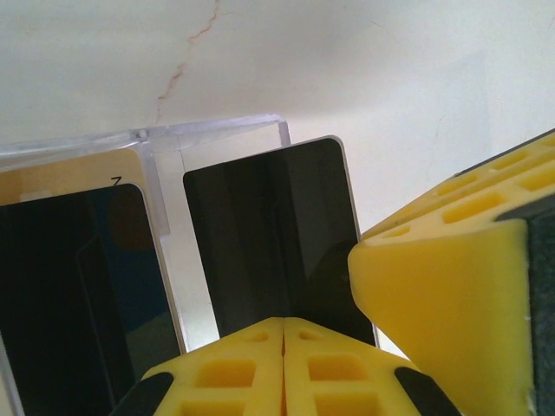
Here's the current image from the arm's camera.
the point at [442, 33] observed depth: 0.236 m
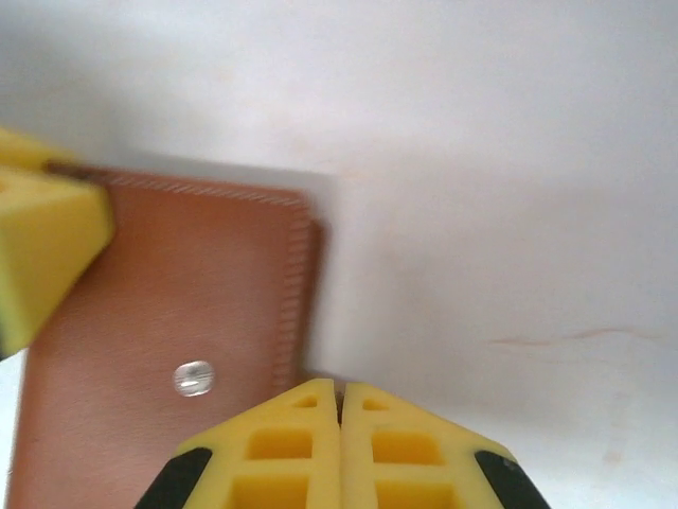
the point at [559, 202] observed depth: 0.111 m
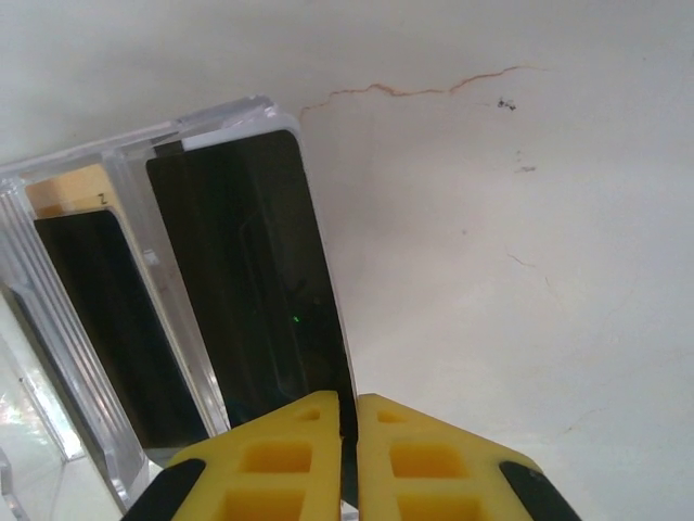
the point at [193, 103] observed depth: 0.132 m
